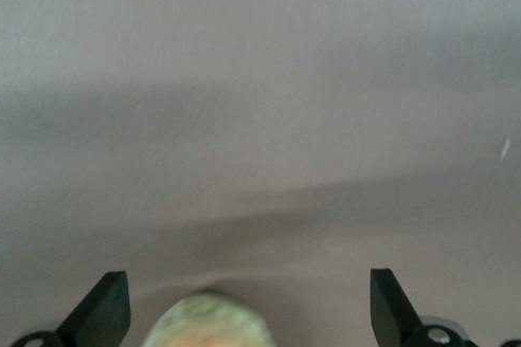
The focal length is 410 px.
- In its own camera frame, must the tool tip rise or drop to point straight at the peach at (213, 343)?
= down
- Find the left/right offset of the peach at (213, 343) relative to the tips of the gripper. Answer in m. No need to be exact.
= 0.02 left
- How much farther forward along the approach axis is the peach at (213, 343) than the fingertips? Answer in m. No need to be exact. Digits only.
= 0.04
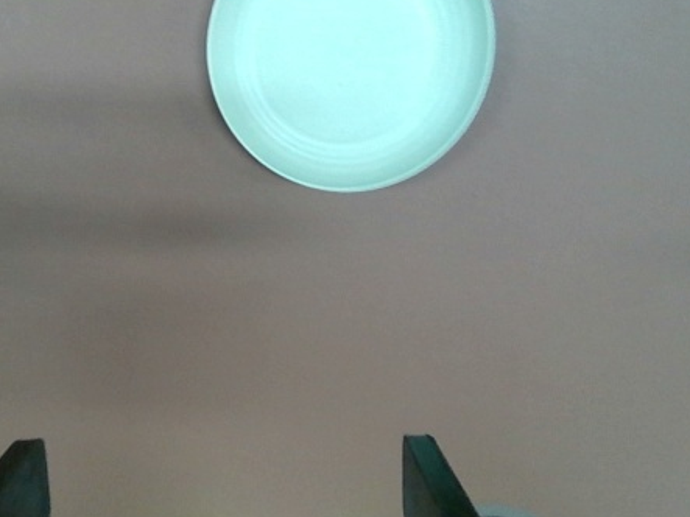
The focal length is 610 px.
- In its own camera frame, must the tool tip rise or drop to point straight at the green plate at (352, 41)?
= up
- Find the left/right offset of the green plate relative to the tips of the gripper. Answer in m. No need to be exact.
= 0.09 right
- How much farther forward along the approach axis is the green plate than the fingertips? Answer in m. No need to be exact. Digits only.
= 0.35
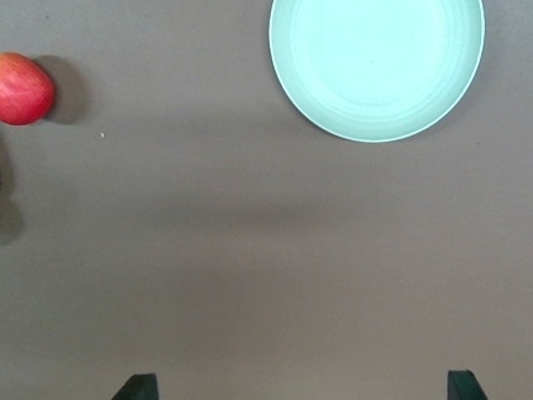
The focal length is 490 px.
- In its own camera frame, must the tool tip rise or drop to point straight at the green plate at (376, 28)?
= up
- Find the left/right offset of the green plate relative to the tips of the gripper. Answer in m. No need to be exact.
= 0.06 right
- How much farther forward along the approach axis is the green plate than the fingertips? Answer in m. No need to be exact. Digits only.
= 0.39
